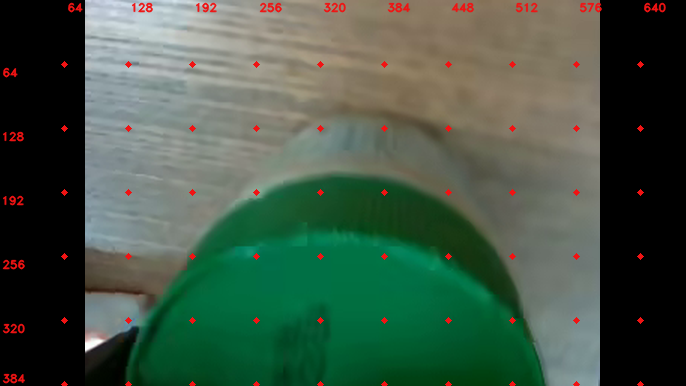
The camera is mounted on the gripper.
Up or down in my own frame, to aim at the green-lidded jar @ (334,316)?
up
